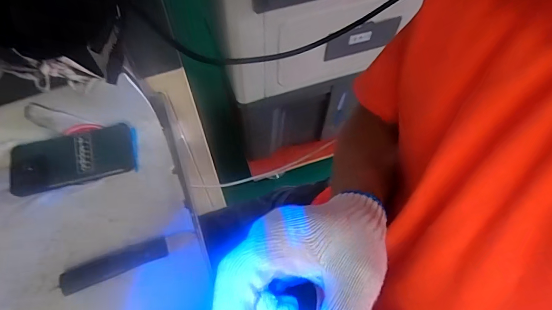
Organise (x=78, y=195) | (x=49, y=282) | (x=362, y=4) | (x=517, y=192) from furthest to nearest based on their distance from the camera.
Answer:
(x=362, y=4) > (x=78, y=195) > (x=49, y=282) > (x=517, y=192)

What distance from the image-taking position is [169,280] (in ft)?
1.463

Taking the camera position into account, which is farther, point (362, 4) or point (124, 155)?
point (362, 4)

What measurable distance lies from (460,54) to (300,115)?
0.861m

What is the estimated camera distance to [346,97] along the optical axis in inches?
41.43

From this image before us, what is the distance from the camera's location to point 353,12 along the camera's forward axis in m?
0.745

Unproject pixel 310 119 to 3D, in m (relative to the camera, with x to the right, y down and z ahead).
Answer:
(0.115, -0.118, 1.130)

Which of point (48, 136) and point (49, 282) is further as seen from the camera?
point (48, 136)

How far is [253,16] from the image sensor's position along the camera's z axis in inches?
26.23

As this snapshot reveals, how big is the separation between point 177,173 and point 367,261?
368 mm

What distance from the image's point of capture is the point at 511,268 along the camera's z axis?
20.1 centimetres

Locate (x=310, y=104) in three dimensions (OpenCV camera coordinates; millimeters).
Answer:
(106, -153, 1036)

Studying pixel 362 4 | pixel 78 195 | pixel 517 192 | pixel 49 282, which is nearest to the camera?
pixel 517 192

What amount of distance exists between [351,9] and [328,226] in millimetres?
636

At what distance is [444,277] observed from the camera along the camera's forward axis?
0.242 m

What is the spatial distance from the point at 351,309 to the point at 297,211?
6.7 centimetres

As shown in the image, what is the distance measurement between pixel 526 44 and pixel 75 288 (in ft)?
1.666

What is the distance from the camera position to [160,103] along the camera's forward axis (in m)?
0.617

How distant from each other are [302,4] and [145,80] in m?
0.335

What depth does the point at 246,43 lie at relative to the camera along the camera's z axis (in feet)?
2.470

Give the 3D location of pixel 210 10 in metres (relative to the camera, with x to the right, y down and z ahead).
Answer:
(-0.184, -0.408, 0.957)

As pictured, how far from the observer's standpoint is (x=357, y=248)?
0.224m
